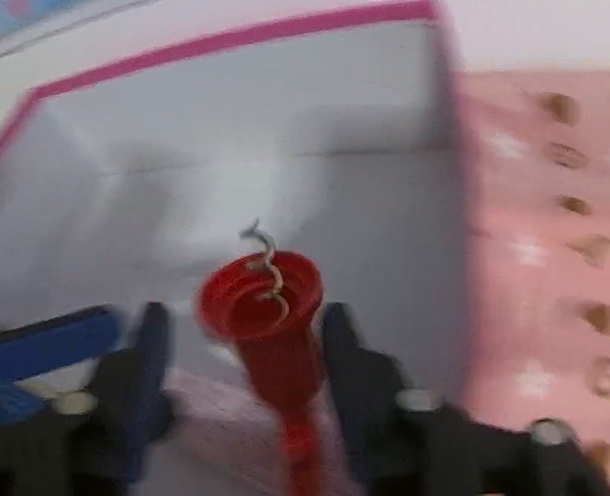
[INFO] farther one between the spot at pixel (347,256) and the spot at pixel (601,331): spot at pixel (347,256)
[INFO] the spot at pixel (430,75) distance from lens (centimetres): 22.6
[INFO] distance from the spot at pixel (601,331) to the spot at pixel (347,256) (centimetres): 14.6
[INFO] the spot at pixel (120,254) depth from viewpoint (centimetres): 30.8
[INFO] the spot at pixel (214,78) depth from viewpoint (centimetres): 25.4
